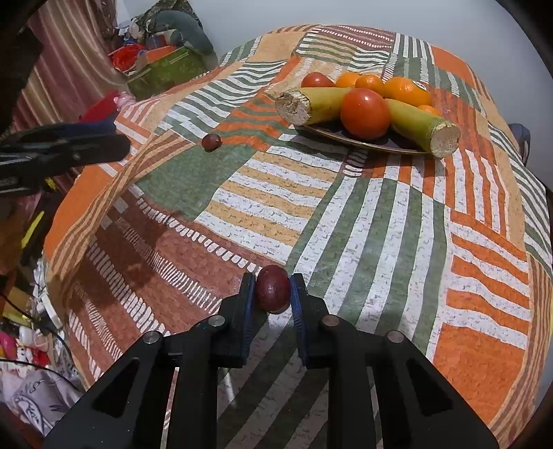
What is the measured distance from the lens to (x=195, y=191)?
0.629 feet

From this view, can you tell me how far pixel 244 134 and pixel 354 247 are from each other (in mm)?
174

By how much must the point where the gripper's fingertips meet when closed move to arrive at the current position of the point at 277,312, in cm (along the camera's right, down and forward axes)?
(0.3, 1.1, -1.2)

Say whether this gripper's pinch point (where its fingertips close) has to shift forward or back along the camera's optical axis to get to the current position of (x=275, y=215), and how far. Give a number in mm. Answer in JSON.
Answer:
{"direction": "forward", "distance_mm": 29}

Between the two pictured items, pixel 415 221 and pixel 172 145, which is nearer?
pixel 415 221

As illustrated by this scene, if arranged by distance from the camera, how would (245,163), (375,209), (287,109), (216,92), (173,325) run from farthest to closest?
(216,92) → (245,163) → (287,109) → (375,209) → (173,325)

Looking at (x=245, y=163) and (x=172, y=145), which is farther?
(x=172, y=145)

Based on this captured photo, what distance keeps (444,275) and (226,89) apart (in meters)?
0.428

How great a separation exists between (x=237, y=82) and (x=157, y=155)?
9.59 inches

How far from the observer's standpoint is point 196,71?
119.2 cm

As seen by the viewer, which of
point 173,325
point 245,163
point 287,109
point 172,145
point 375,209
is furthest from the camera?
point 172,145

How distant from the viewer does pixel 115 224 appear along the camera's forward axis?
0.175 meters

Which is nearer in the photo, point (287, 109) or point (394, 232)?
point (394, 232)

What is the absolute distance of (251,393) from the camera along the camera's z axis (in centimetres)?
8.7

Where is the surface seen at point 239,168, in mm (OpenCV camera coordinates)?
(-29, -58, 198)

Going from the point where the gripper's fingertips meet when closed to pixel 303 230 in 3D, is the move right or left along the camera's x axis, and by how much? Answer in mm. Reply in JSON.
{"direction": "right", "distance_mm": 22}

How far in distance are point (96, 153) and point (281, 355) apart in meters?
0.158

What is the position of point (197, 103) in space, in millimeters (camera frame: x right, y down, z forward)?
(-124, -215, 306)

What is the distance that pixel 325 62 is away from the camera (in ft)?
1.045

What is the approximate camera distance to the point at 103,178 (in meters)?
0.265

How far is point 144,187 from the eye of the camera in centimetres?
20.3

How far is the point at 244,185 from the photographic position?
0.182 metres

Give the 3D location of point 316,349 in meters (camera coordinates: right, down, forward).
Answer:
(0.016, 0.042, 0.065)

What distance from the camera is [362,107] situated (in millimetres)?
152

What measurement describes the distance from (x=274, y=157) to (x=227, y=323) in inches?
6.51

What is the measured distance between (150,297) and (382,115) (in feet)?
0.781

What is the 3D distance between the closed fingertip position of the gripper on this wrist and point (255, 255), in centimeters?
2.5
